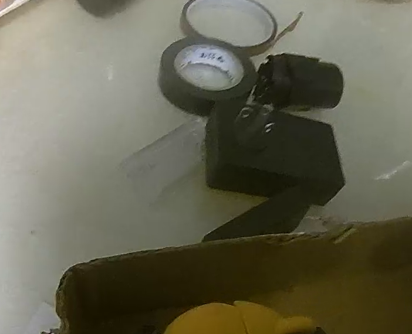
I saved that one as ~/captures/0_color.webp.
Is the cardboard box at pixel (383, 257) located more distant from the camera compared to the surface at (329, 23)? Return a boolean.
False
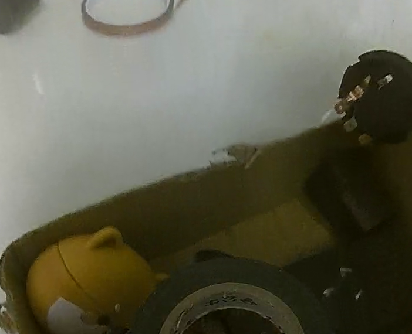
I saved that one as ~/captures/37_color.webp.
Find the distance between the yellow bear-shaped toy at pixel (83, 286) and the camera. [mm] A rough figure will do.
165 millimeters.
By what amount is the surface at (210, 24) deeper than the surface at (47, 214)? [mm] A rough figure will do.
129 millimeters.
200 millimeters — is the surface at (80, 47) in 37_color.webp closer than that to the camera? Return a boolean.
False
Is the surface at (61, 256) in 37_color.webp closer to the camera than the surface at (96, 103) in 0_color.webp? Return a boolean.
True
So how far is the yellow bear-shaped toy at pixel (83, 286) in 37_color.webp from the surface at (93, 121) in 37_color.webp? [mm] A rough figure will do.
174 millimeters.
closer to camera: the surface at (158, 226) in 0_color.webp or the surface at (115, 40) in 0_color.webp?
The surface at (158, 226) in 0_color.webp.
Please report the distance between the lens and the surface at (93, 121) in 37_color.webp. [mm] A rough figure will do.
315 millimeters.
